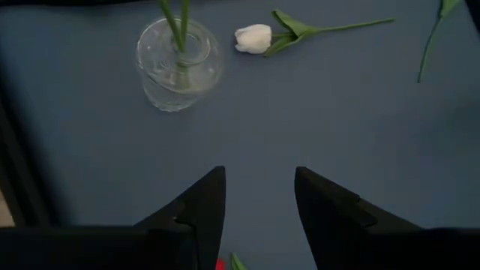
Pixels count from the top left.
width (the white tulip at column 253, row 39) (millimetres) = 43
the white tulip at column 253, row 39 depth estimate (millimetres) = 287
